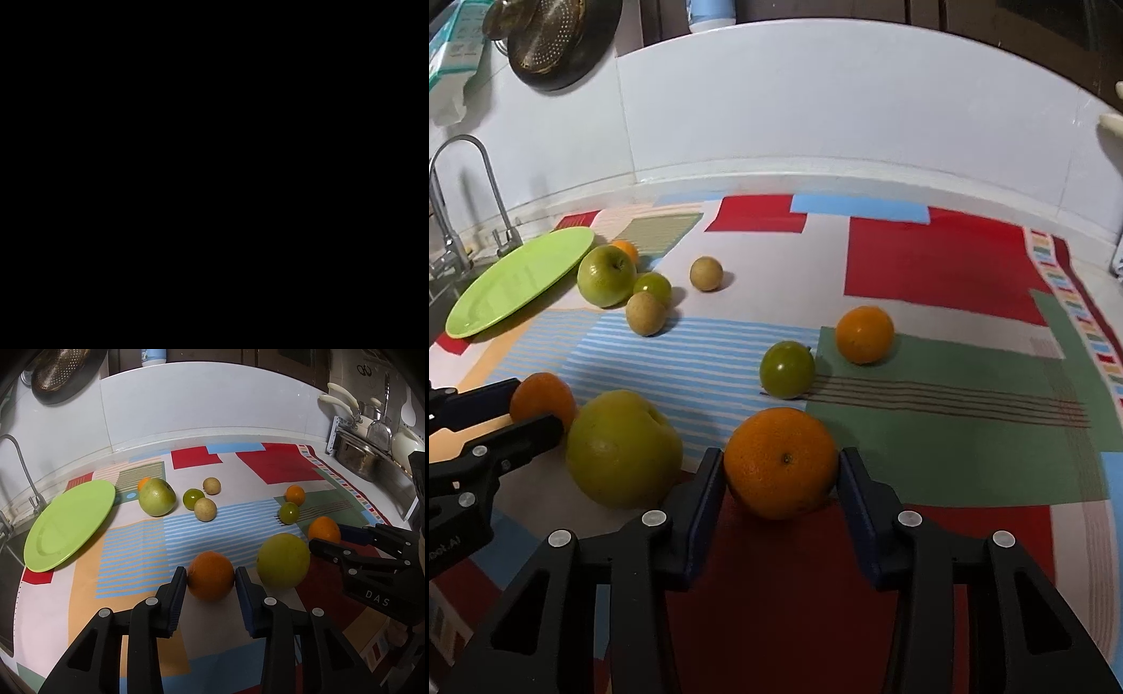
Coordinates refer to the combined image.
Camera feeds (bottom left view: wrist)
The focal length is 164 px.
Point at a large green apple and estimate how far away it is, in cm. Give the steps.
Location: (157, 498)
Edge pixels: (141, 509), (171, 487)
Apparent span = √((171 - 141)² + (509 - 487)²) = 37 px
Actual span ≈ 4.6 cm
Distance = focal length · actual span / apparent span = 164 · 4.6 / 37 = 20.4 cm
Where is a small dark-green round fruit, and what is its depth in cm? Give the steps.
Location: (193, 499)
Edge pixels: (185, 506), (199, 490)
Apparent span = √((199 - 185)² + (506 - 490)²) = 21 px
Actual span ≈ 2.9 cm
Distance = focal length · actual span / apparent span = 164 · 2.9 / 21 = 22.6 cm
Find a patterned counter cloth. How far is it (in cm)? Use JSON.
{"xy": [138, 540], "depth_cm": 18.3}
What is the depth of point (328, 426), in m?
0.406
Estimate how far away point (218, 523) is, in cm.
20.2
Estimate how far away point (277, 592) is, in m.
0.137
